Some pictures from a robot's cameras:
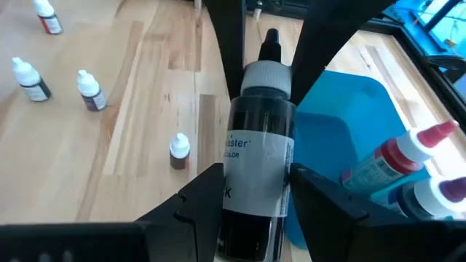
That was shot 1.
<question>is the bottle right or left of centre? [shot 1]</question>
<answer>left</answer>
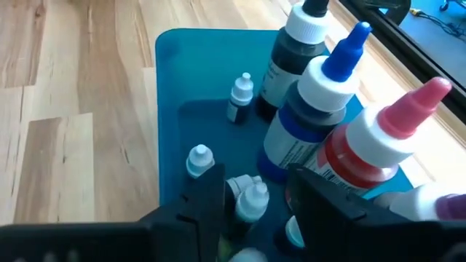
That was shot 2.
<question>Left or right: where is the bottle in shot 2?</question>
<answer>right</answer>
